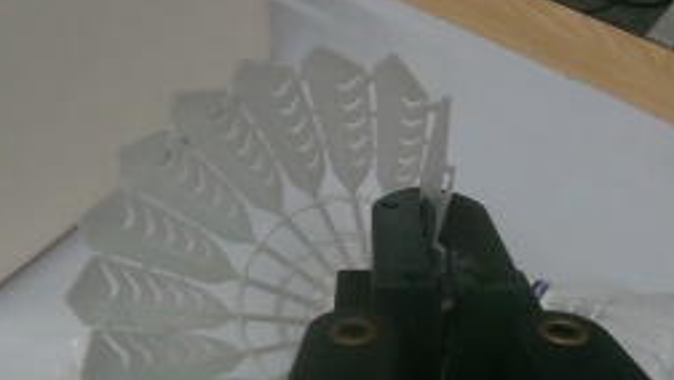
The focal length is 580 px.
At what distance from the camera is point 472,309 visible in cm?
7.7

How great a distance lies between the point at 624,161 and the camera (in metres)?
0.33

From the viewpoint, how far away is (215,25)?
1.009 feet

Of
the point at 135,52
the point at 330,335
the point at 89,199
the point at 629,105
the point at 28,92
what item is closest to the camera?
the point at 330,335

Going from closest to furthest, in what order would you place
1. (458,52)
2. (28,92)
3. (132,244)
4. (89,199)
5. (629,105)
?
(132,244)
(28,92)
(89,199)
(629,105)
(458,52)

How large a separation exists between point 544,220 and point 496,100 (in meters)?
0.09

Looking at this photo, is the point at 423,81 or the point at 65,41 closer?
the point at 65,41

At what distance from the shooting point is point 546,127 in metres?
0.35

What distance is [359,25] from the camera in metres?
0.41

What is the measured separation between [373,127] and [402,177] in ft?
0.06

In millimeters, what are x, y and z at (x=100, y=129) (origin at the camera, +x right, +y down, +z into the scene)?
(-111, -28, 280)

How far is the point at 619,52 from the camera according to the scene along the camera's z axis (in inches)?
16.45

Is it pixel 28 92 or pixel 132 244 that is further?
pixel 28 92

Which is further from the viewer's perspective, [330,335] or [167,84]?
[167,84]

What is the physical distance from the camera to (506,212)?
0.31 metres

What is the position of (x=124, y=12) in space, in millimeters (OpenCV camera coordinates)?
(-90, -76, 255)

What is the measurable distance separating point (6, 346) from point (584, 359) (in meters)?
0.28

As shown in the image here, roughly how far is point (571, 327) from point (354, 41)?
34.9 cm

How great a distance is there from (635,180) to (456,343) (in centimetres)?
28.9

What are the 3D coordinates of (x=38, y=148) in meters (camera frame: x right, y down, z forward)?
(-0.128, -0.018, 0.257)

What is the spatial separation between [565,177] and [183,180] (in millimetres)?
234

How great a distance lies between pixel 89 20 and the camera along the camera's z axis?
0.24m

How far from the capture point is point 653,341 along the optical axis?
0.21m
